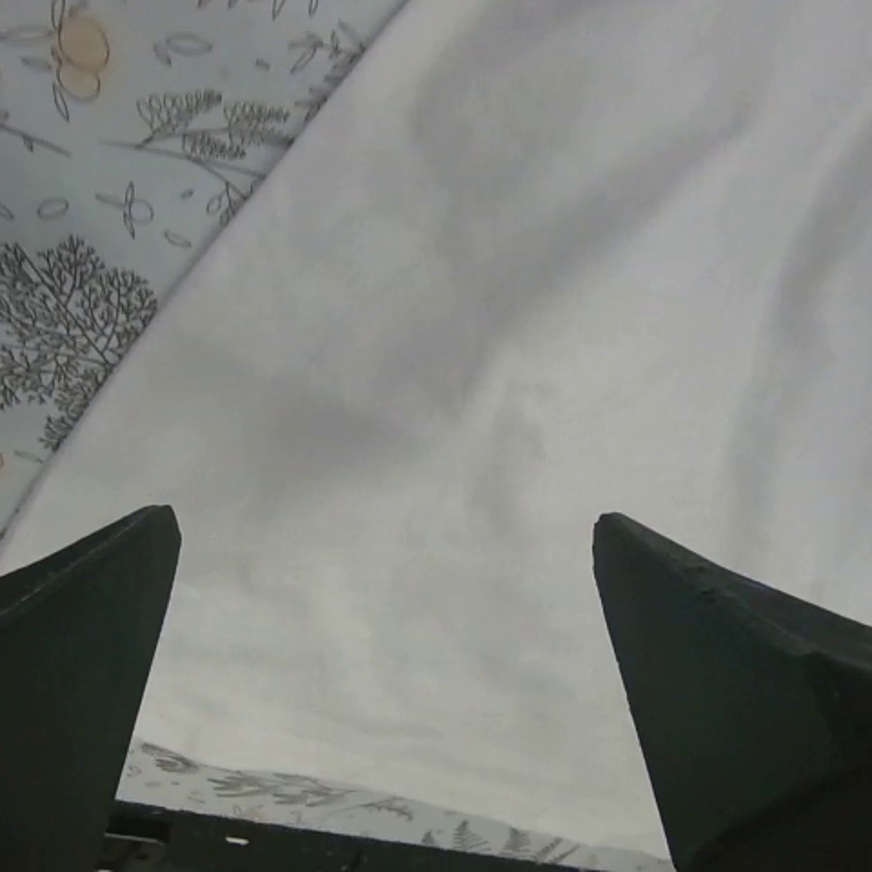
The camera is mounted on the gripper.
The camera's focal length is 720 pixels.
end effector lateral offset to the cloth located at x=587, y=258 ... Right 6 centimeters
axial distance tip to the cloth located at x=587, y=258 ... 9 centimeters
